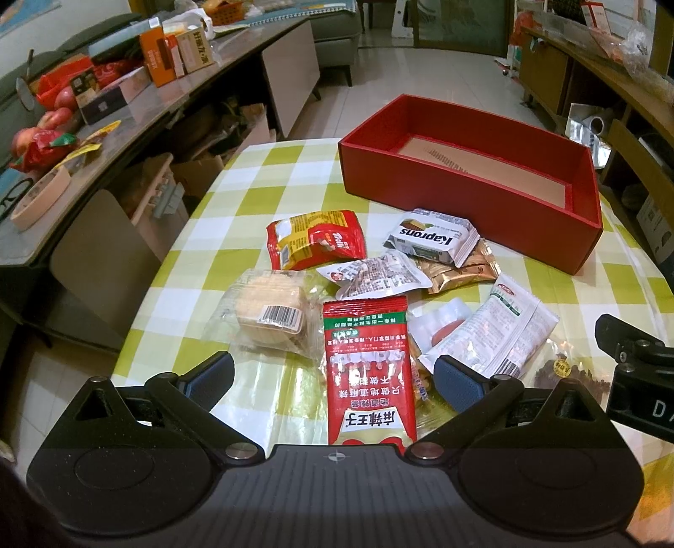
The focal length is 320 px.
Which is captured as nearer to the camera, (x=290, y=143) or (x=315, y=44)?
(x=290, y=143)

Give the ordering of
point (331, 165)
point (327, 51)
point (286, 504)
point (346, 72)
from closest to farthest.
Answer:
1. point (286, 504)
2. point (331, 165)
3. point (327, 51)
4. point (346, 72)

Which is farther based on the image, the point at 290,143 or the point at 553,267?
the point at 290,143

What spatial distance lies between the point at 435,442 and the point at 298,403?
0.607 feet

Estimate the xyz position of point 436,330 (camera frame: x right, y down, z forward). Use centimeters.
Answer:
(7.8, 3.6, 23.6)

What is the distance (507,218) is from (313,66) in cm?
110.9

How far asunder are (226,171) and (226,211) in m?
0.105

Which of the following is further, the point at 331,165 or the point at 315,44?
the point at 315,44

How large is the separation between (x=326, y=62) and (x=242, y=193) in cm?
112.8

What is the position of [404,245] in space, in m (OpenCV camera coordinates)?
(0.064, -0.037, 0.290)

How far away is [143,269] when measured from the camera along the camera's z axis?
34.0 cm

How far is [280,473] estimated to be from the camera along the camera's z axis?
5.3cm

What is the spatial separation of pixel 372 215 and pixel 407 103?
20.9cm

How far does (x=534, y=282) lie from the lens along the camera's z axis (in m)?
0.261

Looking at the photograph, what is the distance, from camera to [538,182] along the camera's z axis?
343 millimetres

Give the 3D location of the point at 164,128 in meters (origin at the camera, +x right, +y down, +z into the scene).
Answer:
(-0.243, -0.220, 0.356)

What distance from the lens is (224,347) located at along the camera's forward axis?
10.56 inches

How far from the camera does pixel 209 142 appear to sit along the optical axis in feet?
2.002

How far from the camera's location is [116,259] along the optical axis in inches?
11.49

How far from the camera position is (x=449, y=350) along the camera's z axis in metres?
0.200

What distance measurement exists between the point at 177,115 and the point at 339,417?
1.481 ft

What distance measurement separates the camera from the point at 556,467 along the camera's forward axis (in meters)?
0.045

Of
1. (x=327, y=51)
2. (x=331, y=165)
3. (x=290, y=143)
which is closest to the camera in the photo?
(x=331, y=165)
